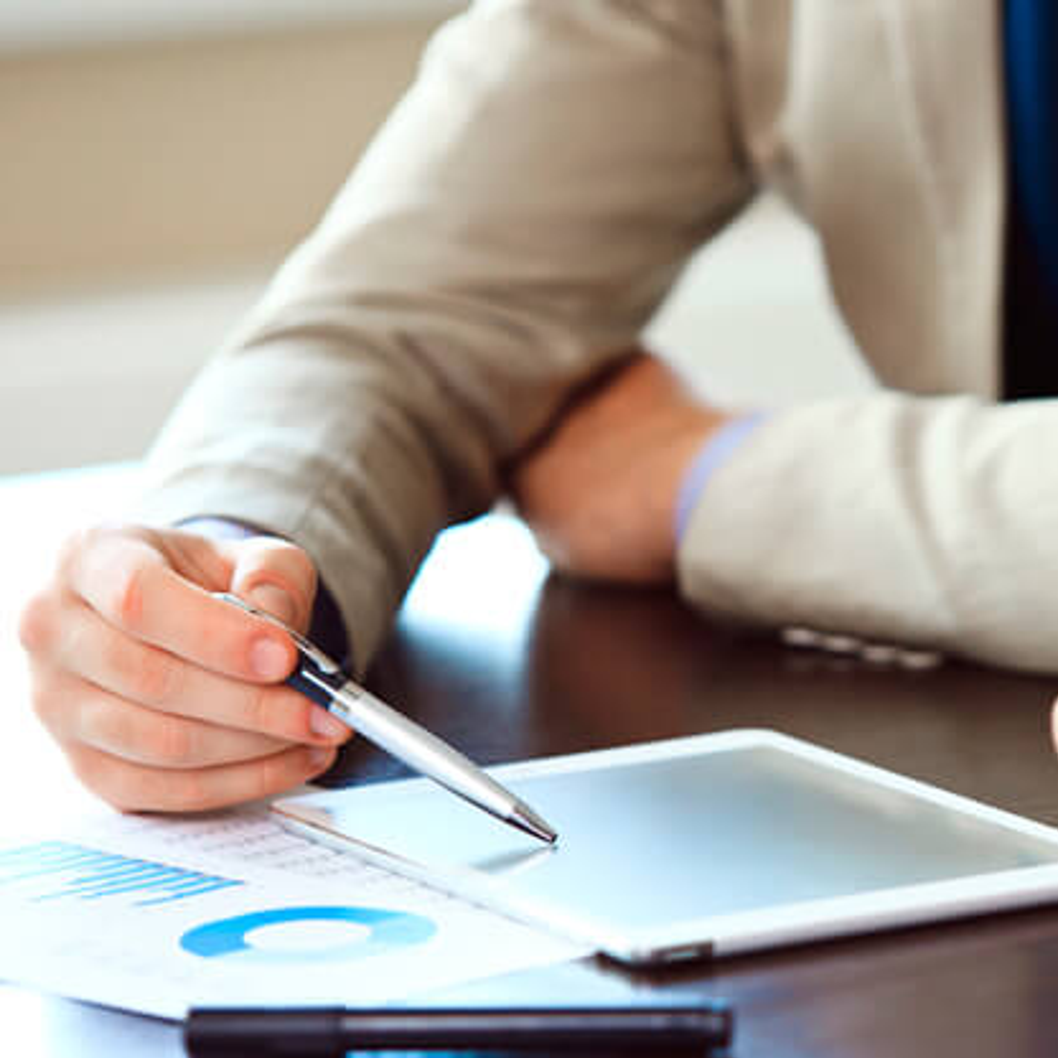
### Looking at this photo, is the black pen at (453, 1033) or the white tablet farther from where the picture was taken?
white tablet

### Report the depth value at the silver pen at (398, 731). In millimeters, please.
999

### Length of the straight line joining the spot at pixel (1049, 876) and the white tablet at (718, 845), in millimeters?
95

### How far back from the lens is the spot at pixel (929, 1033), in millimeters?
824

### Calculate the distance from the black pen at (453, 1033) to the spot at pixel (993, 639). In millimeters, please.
435

